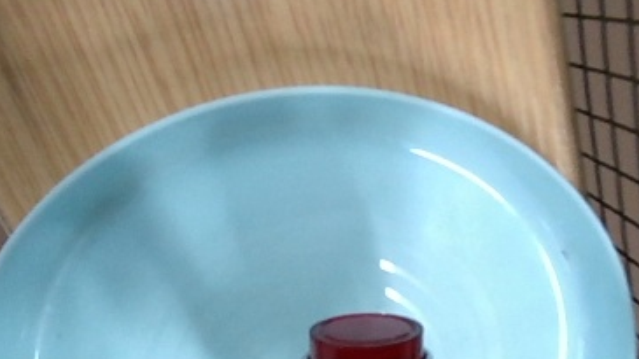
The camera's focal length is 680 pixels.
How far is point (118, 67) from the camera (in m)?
0.162
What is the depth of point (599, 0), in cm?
15.9
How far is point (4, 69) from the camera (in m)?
0.157
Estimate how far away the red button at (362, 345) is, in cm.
13.4
